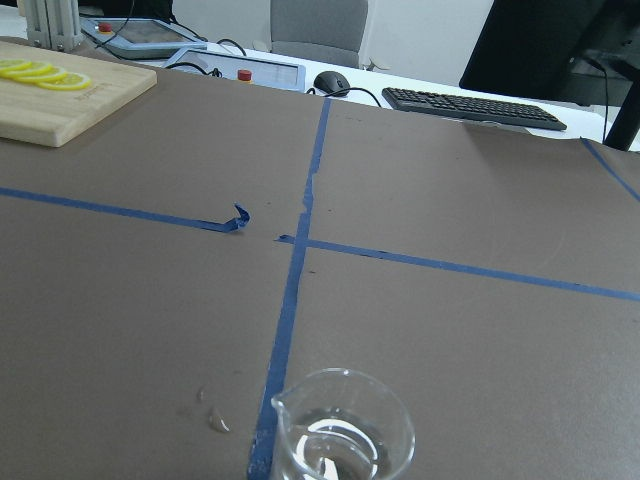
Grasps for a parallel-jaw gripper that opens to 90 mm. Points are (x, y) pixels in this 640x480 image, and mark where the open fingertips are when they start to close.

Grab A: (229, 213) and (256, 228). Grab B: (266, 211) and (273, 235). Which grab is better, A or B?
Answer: A

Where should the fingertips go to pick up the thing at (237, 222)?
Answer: [[235, 212], [246, 233]]

